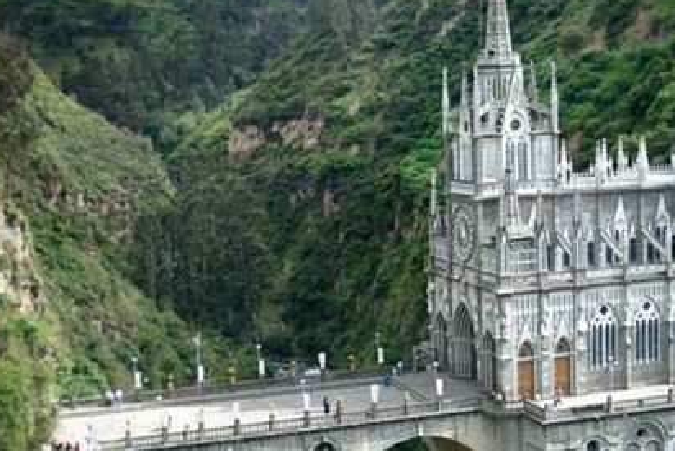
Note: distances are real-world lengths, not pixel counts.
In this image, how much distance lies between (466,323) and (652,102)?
31.0 meters

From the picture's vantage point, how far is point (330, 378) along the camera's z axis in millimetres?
56913

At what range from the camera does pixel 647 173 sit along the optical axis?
55.5 metres

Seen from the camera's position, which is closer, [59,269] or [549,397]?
[549,397]

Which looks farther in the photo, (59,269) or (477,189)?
(59,269)

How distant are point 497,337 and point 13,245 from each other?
87.0ft

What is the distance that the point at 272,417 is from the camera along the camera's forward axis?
49804mm

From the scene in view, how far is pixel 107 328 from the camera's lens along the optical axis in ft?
257

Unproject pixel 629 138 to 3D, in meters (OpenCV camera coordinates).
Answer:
(18.31, -5.43, 77.08)

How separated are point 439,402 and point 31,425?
17.6 metres

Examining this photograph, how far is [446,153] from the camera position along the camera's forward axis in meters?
56.4

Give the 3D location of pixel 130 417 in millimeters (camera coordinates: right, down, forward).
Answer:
(-8679, 8030, 51580)

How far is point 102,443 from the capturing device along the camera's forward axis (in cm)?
4750

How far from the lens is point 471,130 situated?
53.7 metres

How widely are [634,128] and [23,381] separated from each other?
48704mm

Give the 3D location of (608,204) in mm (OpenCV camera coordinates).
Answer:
(12058, -948, 54650)

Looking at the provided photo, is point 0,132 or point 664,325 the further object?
point 0,132

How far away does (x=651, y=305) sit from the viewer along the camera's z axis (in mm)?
55004

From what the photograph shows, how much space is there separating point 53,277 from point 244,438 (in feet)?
102

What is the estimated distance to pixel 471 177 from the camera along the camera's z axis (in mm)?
53993

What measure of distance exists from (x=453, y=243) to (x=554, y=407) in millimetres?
9222
